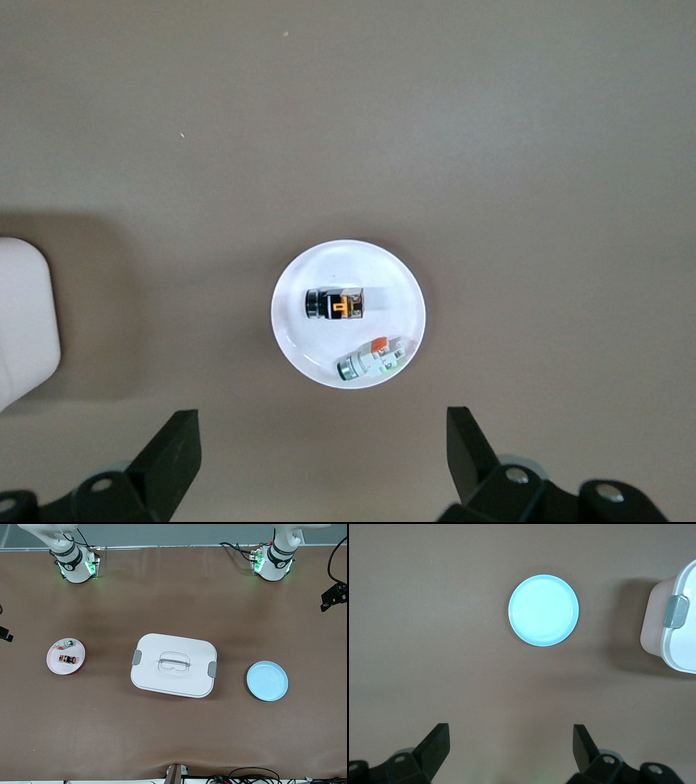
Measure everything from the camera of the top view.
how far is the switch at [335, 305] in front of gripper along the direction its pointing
0.317 m
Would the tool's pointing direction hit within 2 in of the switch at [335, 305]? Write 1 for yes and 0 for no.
1
